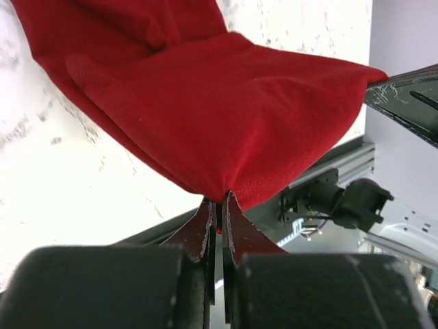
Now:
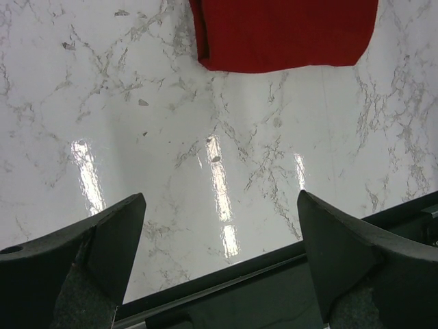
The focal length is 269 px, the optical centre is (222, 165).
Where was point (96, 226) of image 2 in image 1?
on the gripper
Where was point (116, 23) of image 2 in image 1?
out of view
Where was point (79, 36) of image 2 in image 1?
out of view
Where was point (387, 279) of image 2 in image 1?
on the gripper
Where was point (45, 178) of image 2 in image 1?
out of view
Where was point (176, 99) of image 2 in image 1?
out of view
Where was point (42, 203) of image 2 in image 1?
out of view
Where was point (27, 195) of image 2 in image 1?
out of view
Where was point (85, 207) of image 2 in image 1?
out of view
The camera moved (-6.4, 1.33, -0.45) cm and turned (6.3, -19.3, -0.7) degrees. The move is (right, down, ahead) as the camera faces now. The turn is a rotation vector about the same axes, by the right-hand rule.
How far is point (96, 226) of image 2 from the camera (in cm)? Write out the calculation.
In image 1: it moves with the camera, so can't triangulate
Estimated depth ≈ 9.5 cm
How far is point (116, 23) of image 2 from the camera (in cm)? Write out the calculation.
In image 1: out of view, so can't triangulate
Estimated depth ≈ 27.1 cm
